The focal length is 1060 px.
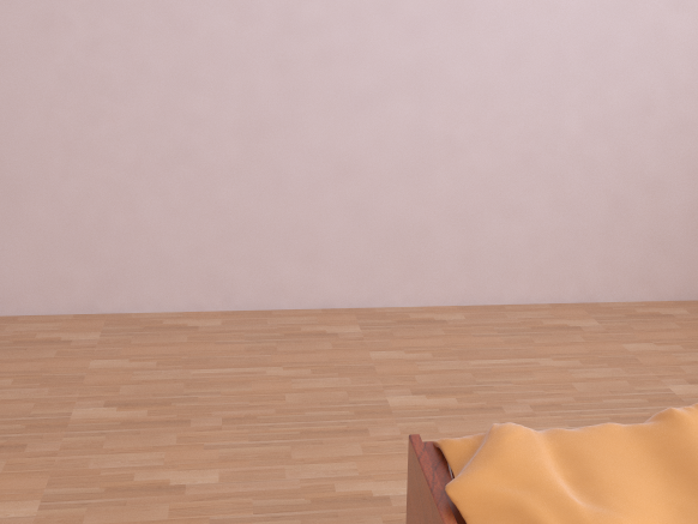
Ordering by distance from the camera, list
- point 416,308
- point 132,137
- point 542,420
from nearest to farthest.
1. point 542,420
2. point 132,137
3. point 416,308

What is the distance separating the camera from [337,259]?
3.65 m

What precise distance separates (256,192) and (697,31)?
162cm

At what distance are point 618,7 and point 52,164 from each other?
1.94 m

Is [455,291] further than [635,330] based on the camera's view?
Yes

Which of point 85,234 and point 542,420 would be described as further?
point 85,234

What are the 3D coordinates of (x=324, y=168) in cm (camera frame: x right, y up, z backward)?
(-8, 31, -357)

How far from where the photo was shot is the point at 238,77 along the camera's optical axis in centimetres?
346

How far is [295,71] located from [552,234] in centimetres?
106

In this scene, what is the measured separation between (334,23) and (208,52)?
0.41 m

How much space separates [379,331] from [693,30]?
151cm

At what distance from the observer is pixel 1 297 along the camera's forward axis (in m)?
3.56

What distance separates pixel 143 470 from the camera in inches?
97.3

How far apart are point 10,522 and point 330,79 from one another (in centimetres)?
179

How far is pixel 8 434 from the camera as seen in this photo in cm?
266

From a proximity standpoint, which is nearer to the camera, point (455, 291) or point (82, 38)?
point (82, 38)

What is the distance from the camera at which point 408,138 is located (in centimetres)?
357

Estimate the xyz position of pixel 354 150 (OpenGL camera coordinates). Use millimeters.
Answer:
(19, 374, -3560)

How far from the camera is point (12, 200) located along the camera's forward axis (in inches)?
137

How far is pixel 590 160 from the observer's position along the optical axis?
3.66m

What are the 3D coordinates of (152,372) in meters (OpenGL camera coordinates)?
(-0.55, -0.31, -3.08)

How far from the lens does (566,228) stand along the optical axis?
12.2ft

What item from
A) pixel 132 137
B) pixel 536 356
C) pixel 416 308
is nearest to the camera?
pixel 536 356
